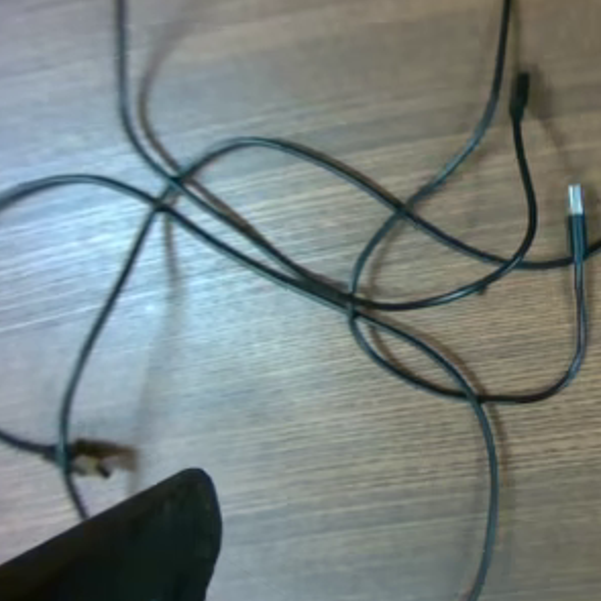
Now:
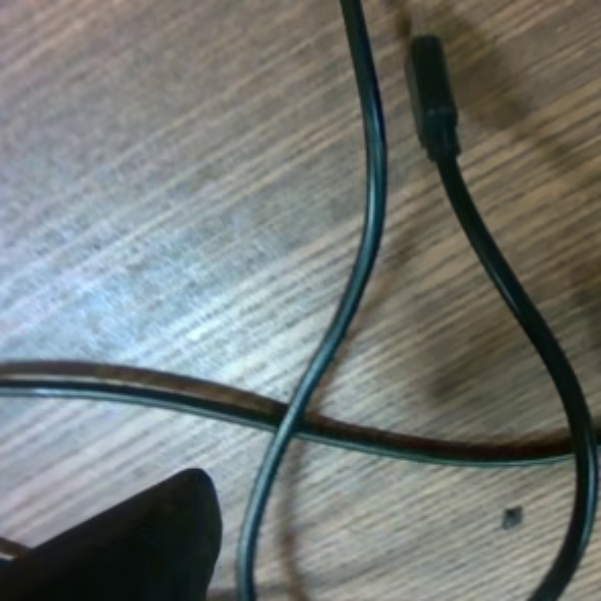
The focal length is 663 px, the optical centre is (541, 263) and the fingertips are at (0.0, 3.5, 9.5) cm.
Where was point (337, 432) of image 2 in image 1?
[422, 223]
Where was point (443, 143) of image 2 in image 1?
[518, 114]
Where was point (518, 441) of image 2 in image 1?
[500, 256]
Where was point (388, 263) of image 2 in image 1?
[472, 158]
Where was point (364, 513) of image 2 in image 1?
[416, 266]
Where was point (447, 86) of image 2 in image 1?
[527, 93]
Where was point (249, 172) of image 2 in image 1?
[428, 100]
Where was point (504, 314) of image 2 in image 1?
[512, 197]
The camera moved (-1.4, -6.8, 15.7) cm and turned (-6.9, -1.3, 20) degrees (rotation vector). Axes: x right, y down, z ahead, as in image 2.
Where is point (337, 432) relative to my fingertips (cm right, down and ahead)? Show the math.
In image 1: (422, 223)
Lens distortion: small
Corrected for the turn = (422, 223) rotated by (6.9, 1.3, -20) degrees = (416, 185)
Shift in y = 185 − 432 = -247 px
Pixels from centre = 185 − 263 = -78 px
Depth = (focal length × move down − pixels from centre × move ahead) ÷ shift = (663 × (-6.8) − (-78) × 15.7) ÷ (-247) = (-4508.4 − (-1224.6)) ÷ (-247) = -3283.8 ÷ (-247) = 13.3 cm
Right of the camera = (x − centre x) × depth ÷ focal length = (337 − 541) × 13.3 ÷ 663 = -4.1 cm
Down from the camera = (y − centre y) × depth ÷ focal length = (432 − 263) × 13.3 ÷ 663 = 3.4 cm
Offset = (right, down, depth) − fingertips = (-4.1, 3.4, 13.3) − (0.0, 3.5, 9.5) = (-4.1, -0.1, 3.8) cm
If I closed now, would that point be between the fingertips? no
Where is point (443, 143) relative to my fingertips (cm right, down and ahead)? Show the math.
In image 1: (518, 114)
Lens distortion: small
Corrected for the turn = (518, 114) rotated by (6.9, 1.3, -20) degrees = (467, 44)
Shift in y = 44 − 143 = -99 px
Pixels from centre = 44 − 263 = -219 px
Depth = (focal length × move down − pixels from centre × move ahead) ÷ shift = (663 × (-6.8) − (-219) × 15.7) ÷ (-99) = (-4508.4 − (-3438.3)) ÷ (-99) = -1070.1 ÷ (-99) = 10.8 cm
Right of the camera = (x − centre x) × depth ÷ focal length = (443 − 541) × 10.8 ÷ 663 = -1.6 cm
Down from the camera = (y − centre y) × depth ÷ focal length = (143 − 263) × 10.8 ÷ 663 = -2.0 cm
Offset = (right, down, depth) − fingertips = (-1.6, -2.0, 10.8) − (0.0, 3.5, 9.5) = (-1.6, -5.5, 1.3) cm
If I closed now, would that point be between the fingertips? no
